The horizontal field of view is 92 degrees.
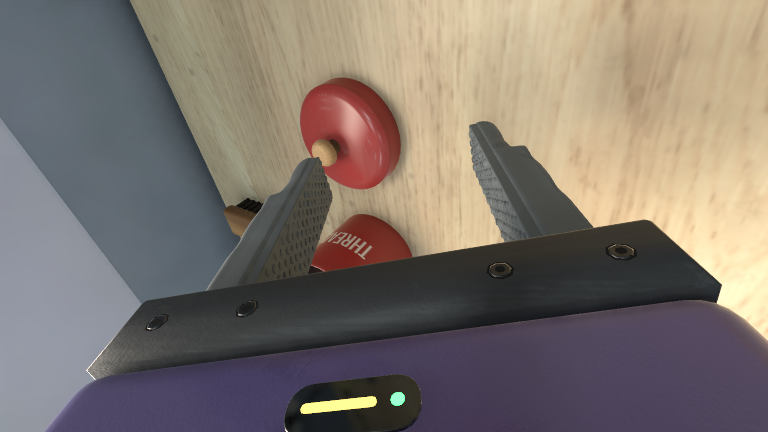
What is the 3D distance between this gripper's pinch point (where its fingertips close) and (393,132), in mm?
98

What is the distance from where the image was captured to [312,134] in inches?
11.83

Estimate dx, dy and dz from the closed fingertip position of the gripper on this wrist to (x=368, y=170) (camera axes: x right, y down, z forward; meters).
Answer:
(-0.019, -0.009, 0.106)

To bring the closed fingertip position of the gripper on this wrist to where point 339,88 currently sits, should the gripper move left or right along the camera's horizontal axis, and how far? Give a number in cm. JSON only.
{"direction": "left", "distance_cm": 3.8}

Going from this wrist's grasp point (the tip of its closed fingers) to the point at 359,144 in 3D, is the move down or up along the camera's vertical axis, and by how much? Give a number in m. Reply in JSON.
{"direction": "up", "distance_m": 0.027}

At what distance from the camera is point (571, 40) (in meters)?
0.188

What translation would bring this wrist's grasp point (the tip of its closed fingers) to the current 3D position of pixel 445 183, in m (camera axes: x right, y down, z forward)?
(0.041, 0.001, 0.100)

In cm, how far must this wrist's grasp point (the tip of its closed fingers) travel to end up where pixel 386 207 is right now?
15.4

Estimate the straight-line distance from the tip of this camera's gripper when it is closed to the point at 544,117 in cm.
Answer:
9.8

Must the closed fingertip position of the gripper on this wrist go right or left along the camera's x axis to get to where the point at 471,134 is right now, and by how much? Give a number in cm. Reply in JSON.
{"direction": "right", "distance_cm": 3.3}

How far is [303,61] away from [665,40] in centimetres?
23.5

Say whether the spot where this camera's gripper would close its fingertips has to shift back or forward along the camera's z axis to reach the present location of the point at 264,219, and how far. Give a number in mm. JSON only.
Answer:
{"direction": "back", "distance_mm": 50}

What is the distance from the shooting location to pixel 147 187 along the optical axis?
1.440ft

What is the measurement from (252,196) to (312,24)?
254mm

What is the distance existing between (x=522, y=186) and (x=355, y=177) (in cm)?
20.2

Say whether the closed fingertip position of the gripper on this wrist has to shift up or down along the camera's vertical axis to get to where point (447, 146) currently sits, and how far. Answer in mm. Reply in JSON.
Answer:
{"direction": "up", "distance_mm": 23}

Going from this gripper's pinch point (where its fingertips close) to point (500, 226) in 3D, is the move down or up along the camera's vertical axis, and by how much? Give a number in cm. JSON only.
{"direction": "down", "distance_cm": 3.0}

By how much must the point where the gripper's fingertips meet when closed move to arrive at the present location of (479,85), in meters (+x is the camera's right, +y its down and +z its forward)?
(0.052, -0.054, 0.043)

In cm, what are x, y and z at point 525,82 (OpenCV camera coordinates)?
(8.1, -7.6, 21.1)

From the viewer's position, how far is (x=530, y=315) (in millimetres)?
59
